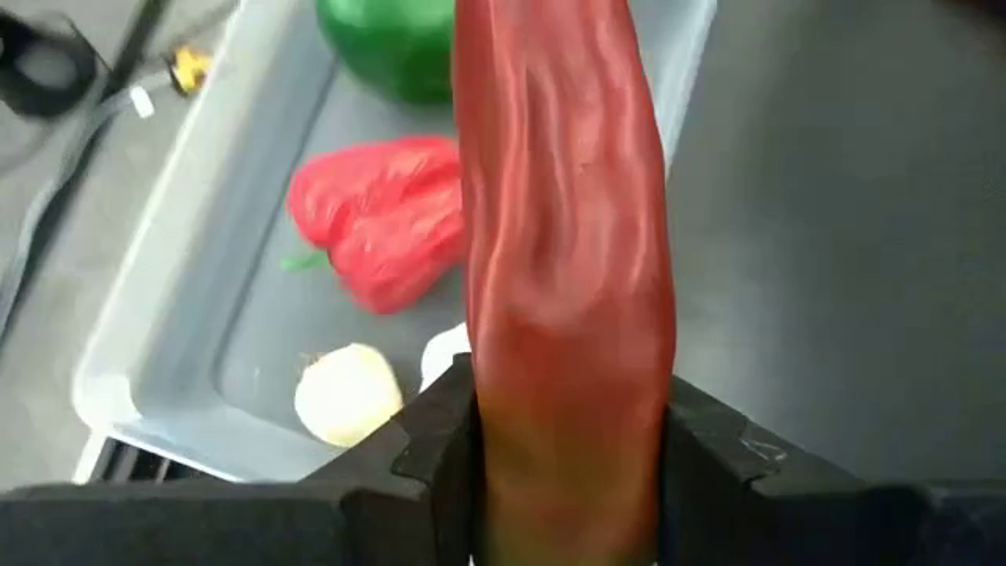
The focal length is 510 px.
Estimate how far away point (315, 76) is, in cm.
26.1
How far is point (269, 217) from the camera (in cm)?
25.6
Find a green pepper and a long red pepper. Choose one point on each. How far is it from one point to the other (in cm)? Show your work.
Green pepper: at (389, 36), depth ~ 20.7 cm
Long red pepper: at (571, 296), depth ~ 7.5 cm
Offset in the image plane ~ 11.9 cm
Depth offset = 20.7 - 7.5 = 13.2 cm
Straight-line distance = sqrt(offset in the image plane**2 + depth offset**2) = sqrt(11.9**2 + 13.2**2) = 17.8 cm
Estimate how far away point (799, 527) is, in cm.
4.9
